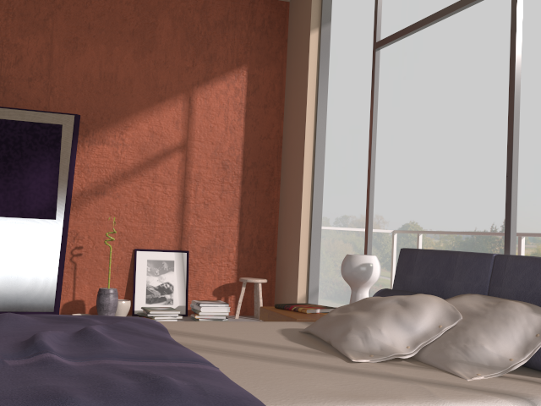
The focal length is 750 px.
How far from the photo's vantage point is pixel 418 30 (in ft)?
15.8

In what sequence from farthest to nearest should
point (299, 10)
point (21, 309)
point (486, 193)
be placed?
point (486, 193) > point (299, 10) > point (21, 309)

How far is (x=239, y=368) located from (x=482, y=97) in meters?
21.2

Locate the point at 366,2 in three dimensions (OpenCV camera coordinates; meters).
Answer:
(3.08, -6.44, 23.75)

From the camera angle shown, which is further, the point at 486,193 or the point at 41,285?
the point at 486,193

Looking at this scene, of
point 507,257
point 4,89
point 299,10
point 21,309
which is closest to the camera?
point 507,257

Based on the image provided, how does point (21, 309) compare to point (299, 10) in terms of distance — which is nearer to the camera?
point (21, 309)

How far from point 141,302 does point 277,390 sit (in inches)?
172

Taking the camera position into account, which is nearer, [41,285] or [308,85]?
[41,285]

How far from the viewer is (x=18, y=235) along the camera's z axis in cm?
567

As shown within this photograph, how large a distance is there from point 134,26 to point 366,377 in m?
4.82

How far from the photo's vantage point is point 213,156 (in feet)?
21.7

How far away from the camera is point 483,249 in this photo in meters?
22.0

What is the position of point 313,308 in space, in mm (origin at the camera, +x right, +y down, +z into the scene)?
(243, 594, 4249)

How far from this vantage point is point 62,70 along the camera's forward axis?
20.4 feet

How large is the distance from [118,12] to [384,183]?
57.5 ft

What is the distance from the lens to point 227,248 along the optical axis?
6.63m

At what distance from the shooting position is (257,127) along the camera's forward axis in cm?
675

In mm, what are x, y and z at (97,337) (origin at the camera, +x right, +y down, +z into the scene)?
(-580, 450, 2571)

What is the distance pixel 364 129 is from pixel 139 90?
17.6m

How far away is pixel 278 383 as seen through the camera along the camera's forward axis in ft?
7.08

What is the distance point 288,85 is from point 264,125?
0.43m

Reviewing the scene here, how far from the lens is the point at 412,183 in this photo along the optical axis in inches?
901
